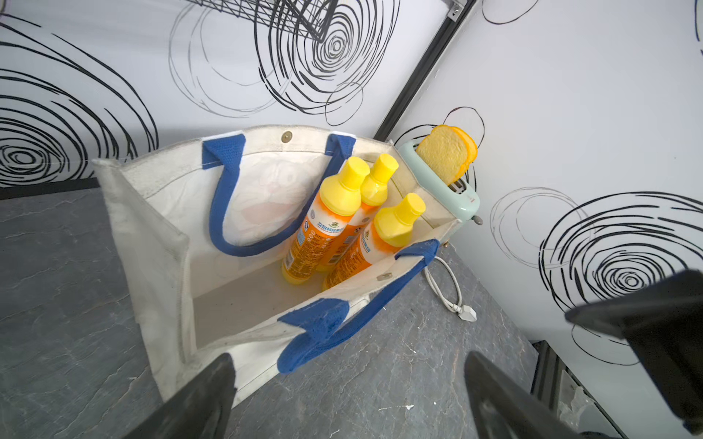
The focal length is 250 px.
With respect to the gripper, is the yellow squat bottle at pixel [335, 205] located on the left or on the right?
left
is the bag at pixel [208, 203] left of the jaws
yes
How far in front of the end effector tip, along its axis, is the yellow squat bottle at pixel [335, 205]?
about 20.3 cm
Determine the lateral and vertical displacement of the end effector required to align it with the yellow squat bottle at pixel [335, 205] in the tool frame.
1.6 cm left, then 2.5 cm down
